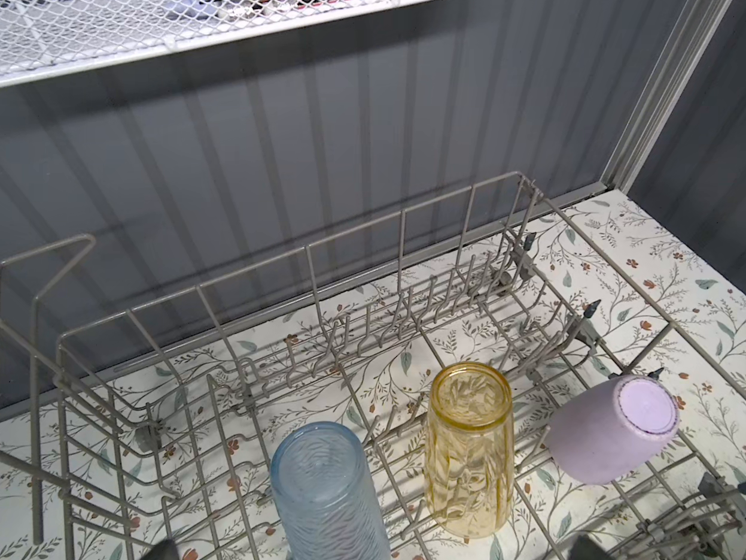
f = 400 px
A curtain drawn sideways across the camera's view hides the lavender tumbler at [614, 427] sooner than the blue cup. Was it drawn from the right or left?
right
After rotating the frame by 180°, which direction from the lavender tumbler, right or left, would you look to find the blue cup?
right
